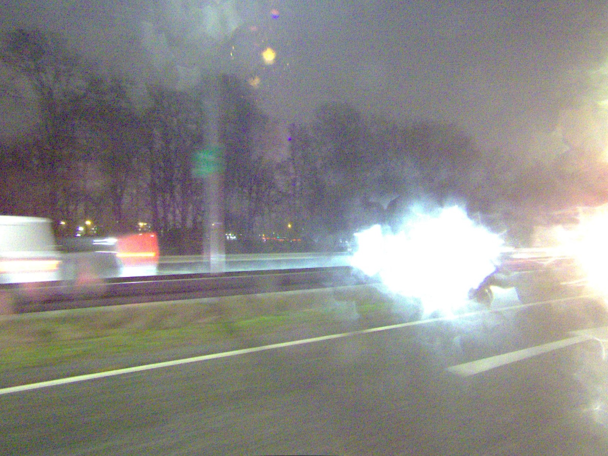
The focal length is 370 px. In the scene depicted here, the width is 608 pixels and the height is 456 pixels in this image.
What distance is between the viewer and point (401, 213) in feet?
115

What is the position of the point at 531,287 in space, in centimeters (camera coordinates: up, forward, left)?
(-141, 936, -564)

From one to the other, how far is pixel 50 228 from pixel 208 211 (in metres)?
3.68

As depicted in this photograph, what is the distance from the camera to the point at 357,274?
24.9 feet

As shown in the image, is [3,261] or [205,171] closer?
[205,171]

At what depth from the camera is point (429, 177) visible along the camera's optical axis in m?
30.4

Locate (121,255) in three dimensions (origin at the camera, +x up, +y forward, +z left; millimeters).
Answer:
(-791, 11187, 5494)

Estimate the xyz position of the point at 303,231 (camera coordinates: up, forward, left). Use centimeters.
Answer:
(-24, 2323, 3)

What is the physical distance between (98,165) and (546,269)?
1911cm

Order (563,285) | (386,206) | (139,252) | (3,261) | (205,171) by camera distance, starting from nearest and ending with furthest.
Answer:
1. (205,171)
2. (3,261)
3. (563,285)
4. (139,252)
5. (386,206)

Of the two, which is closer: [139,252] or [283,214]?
[139,252]

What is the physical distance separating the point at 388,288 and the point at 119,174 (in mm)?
15236

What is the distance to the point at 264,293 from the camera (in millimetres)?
6982

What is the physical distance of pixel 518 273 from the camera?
11.3 m

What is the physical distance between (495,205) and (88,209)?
29250mm

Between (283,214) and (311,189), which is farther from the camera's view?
(311,189)

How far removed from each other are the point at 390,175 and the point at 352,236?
17.2ft

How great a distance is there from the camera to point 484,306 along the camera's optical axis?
7317 millimetres

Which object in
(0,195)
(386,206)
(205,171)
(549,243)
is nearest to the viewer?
(205,171)

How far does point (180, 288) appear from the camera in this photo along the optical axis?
225 inches

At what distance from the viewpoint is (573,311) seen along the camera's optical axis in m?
6.97

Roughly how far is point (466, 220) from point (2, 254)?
3183cm

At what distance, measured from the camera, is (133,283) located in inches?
209
